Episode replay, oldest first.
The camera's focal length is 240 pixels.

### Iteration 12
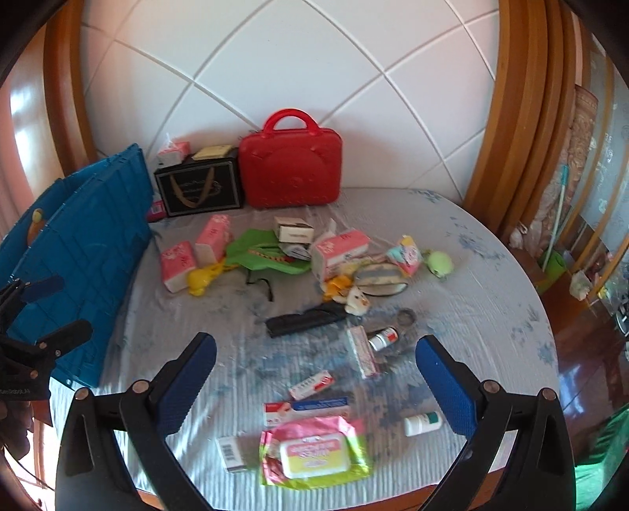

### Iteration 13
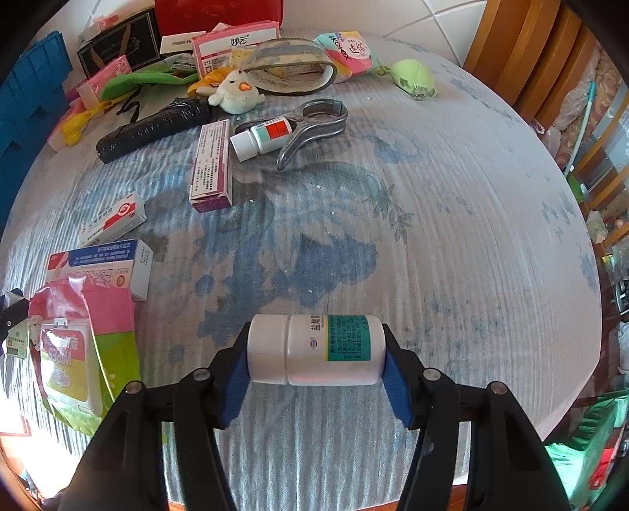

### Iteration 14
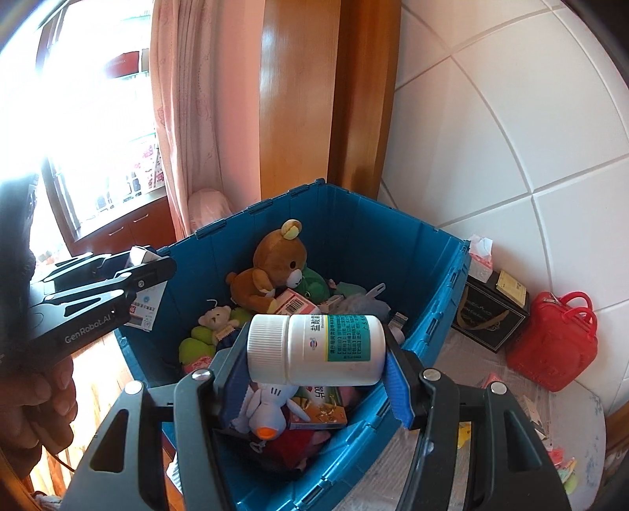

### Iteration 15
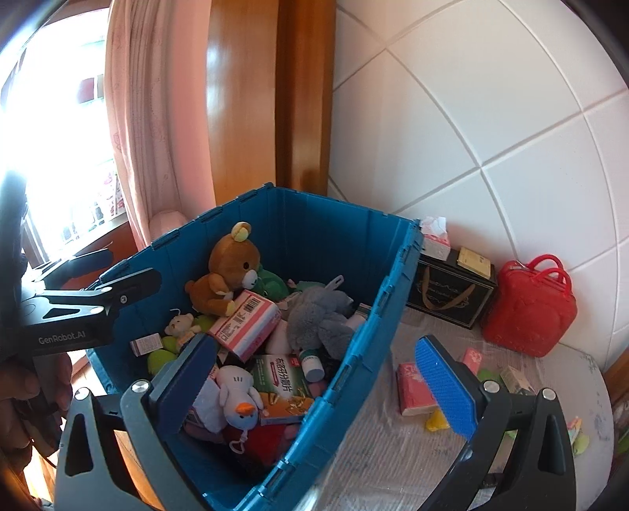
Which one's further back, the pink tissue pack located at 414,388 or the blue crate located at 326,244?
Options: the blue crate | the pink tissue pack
the blue crate
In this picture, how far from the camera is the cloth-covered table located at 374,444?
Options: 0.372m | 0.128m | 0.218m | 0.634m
0.372m
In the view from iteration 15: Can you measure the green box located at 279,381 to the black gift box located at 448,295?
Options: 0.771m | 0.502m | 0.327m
0.502m
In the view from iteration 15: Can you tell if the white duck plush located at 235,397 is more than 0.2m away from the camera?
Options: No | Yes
Yes
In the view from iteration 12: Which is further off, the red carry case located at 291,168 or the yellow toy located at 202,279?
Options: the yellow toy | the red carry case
the red carry case
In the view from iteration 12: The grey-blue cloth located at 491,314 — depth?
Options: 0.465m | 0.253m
0.465m
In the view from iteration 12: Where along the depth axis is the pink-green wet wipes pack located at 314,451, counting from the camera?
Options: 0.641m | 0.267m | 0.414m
0.267m
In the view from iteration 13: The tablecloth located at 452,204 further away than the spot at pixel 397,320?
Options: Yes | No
Yes
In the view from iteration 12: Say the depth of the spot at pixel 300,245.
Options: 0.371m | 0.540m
0.540m
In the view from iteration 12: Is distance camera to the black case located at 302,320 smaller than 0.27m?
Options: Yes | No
No
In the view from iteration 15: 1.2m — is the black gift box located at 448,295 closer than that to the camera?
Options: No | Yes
Yes
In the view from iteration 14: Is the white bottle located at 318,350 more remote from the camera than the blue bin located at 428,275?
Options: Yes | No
No
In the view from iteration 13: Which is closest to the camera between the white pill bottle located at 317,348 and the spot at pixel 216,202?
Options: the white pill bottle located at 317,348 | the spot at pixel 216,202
the white pill bottle located at 317,348
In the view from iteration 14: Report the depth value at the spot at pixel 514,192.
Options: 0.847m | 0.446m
0.446m
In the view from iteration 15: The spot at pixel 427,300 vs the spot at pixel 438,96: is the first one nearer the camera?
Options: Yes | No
No
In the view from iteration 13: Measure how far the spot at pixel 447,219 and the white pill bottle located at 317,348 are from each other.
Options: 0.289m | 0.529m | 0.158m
0.158m
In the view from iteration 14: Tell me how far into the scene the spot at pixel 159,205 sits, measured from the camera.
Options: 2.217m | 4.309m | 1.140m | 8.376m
1.140m
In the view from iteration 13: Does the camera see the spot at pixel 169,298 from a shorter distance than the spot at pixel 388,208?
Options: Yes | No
Yes
